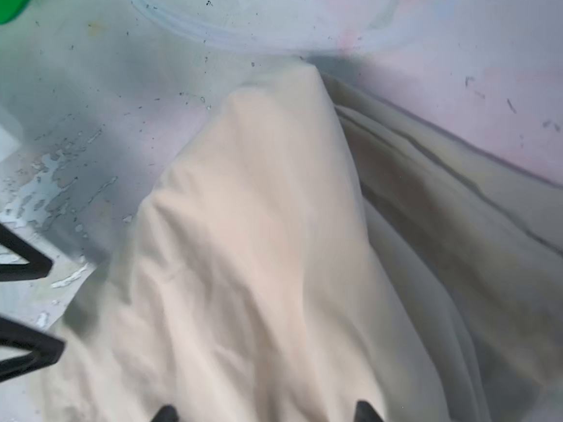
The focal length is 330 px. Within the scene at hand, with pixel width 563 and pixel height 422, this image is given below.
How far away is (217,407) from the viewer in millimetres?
178

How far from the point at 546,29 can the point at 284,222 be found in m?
0.215

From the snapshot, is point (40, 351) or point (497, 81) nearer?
point (40, 351)

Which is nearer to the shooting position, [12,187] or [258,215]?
[258,215]

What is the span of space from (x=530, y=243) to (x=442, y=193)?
0.183ft

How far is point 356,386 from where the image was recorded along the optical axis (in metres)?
0.146

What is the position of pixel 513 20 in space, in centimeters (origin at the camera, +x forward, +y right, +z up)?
(24.2, 15.6, 12.0)

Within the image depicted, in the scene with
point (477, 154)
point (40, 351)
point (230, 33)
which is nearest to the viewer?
point (40, 351)

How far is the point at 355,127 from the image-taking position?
24.5 centimetres

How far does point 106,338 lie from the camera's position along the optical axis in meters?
0.196

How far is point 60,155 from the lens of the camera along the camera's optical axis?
0.291 m

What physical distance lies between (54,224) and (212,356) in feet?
0.652

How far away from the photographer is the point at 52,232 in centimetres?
27.5

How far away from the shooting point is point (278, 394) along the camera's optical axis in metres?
0.177

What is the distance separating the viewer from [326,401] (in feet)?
0.499

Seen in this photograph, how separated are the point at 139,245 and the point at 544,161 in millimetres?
259

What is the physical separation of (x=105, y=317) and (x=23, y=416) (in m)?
0.139

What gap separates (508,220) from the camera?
0.703ft

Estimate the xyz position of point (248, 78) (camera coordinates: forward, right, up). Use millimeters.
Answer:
(270, -27, 100)

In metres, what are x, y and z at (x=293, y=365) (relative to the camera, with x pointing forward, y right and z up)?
(0.179, 0.006, -0.080)

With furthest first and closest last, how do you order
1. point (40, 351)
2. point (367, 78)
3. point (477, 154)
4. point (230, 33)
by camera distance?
1. point (230, 33)
2. point (367, 78)
3. point (477, 154)
4. point (40, 351)

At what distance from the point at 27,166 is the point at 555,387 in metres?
0.428

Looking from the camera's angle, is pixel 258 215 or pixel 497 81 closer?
pixel 258 215
